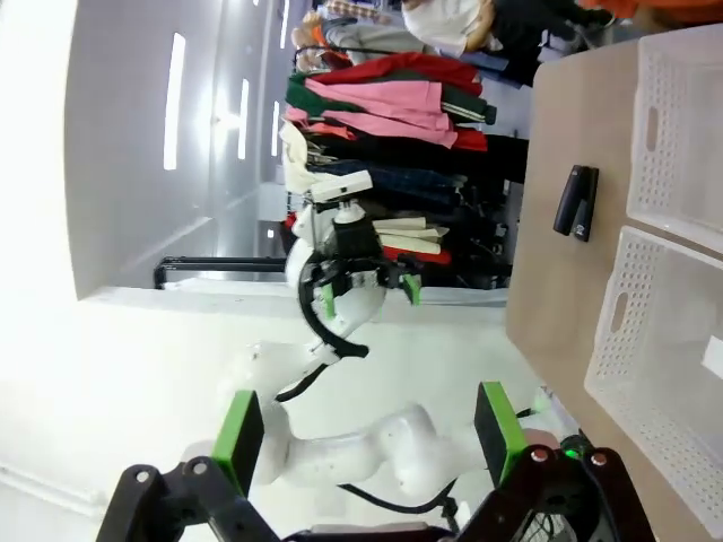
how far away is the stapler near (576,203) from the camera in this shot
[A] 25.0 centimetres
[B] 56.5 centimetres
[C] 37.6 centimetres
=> [B] 56.5 centimetres
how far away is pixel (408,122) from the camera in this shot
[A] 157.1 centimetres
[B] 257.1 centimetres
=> [A] 157.1 centimetres
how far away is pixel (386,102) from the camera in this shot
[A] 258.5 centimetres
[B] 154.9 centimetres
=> [B] 154.9 centimetres
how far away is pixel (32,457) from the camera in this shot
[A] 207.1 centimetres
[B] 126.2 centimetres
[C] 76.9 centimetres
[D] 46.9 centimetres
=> [A] 207.1 centimetres
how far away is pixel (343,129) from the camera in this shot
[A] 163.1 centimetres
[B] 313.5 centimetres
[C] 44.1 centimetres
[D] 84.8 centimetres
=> [A] 163.1 centimetres
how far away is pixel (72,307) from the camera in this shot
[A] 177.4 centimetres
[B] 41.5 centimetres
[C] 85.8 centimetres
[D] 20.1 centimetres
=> [A] 177.4 centimetres
